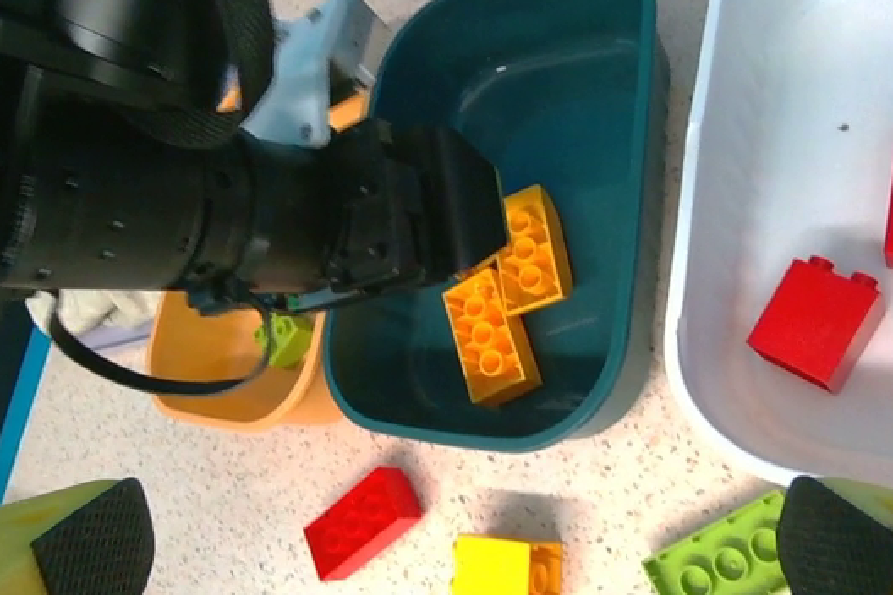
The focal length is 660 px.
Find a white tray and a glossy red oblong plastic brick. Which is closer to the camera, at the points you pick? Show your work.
White tray: at (851, 7), depth ≈ 29.8 cm
Glossy red oblong plastic brick: at (378, 509), depth ≈ 34.9 cm
Compare the depths: 29.8 < 34.9
Answer: white tray
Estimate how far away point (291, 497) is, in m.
0.414
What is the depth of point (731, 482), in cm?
27.4
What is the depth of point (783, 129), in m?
0.302
